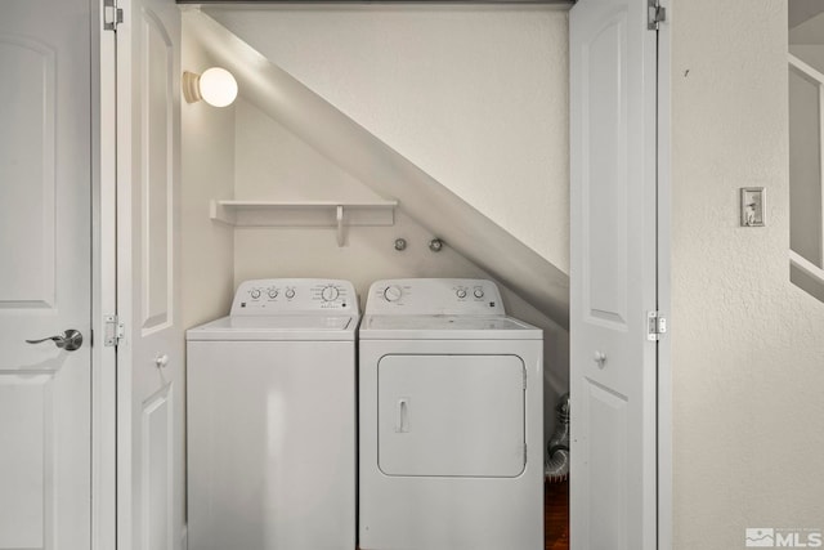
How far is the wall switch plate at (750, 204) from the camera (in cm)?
129.0
